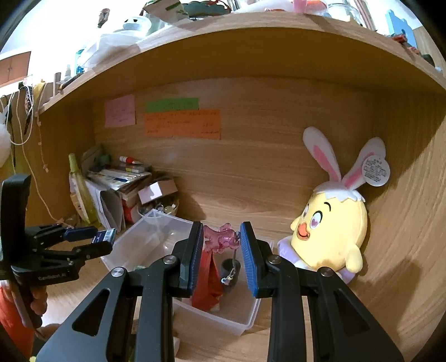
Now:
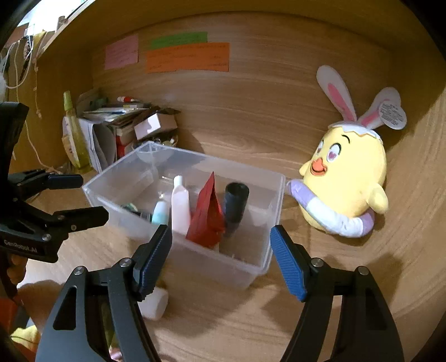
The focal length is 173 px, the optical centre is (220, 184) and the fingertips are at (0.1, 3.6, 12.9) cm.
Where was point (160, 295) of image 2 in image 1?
[174, 342]
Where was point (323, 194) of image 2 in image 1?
[306, 256]
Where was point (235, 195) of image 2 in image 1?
[229, 270]
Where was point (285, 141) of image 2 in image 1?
[276, 201]
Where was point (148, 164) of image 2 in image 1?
[153, 226]
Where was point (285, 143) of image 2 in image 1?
[277, 202]
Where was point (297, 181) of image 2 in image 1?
[284, 242]
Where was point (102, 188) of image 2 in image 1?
[116, 254]
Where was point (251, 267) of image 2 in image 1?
[240, 325]
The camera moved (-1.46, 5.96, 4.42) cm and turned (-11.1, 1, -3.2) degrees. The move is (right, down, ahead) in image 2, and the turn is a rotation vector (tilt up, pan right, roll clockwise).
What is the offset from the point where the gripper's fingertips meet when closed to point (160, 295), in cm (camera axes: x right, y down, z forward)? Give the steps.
Same point in image 1: (174, 342)
Lens distortion: too large to triangulate
Depth ~ 14.1 cm
Right of the camera ~ -6.1 cm
Down from the camera ~ 11.2 cm
From the fingertips = (right, down, depth) - fingertips = (-6.1, 11.2, 14.1) - (0.1, 3.6, 12.9) = (-6.2, 7.6, 1.2) cm
Between the fingers? no
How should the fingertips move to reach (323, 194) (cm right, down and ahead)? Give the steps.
Same point in image 1: (306, 256)
Lens distortion: significant, but it mostly cancels in the depth
Without the rotation = (306, 256) rotated by (11.1, -1, 3.2) degrees = (294, 223)
Parallax in x = 294 - 323 = -29 px
Pixels from centre = 294 - 220 = 74 px
Depth = (focal length * move right - pixels from centre * move ahead) / parallax = (173 * (-1.46) - 74 * 4.42) / (-29) = (-252.58 - 327.08) / (-29) = -579.66 / (-29) = 20.0 cm
Right of the camera ~ 13.8 cm
Down from the camera ~ 1.3 cm
From the fingertips = (right, down, depth) - fingertips = (13.8, 1.3, 20.0) - (0.1, 3.6, 12.9) = (13.7, -2.3, 7.1) cm
Between the fingers? no
